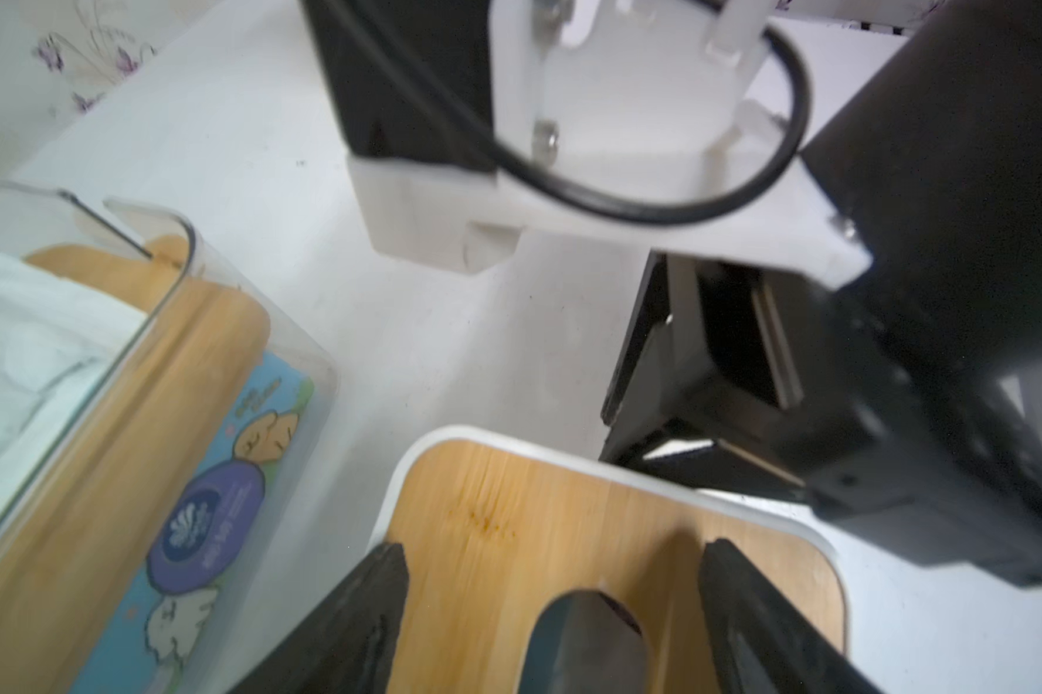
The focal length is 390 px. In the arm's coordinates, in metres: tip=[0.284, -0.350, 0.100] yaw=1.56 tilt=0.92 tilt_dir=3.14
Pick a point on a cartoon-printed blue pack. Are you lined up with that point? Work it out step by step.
Cartoon-printed blue pack: pixel (200, 519)
Going straight down, the gripper lands at: (556, 559)
Gap right in the image ≈ -0.144 m
Gap up in the image ≈ 0.011 m
Image right, in the arm's axes = (cos(yaw), sin(yaw)) = (cos(1.56), sin(1.56)) = (0.011, 1.000)
Image up, in the arm's axes = (-sin(yaw), cos(yaw)) = (-1.000, 0.011)
Move = gap right × image right + gap up × image up = -0.144 × (0.011, 1.000) + 0.011 × (-1.000, 0.011) = (-0.013, -0.144) m
Target = tip + move = (0.284, -0.350) + (-0.013, -0.144) = (0.271, -0.494) m
Length of the move = √((-0.013)² + (-0.144)²) = 0.145 m
Lined up (within 0.02 m)? 0.145 ≥ 0.02, so no
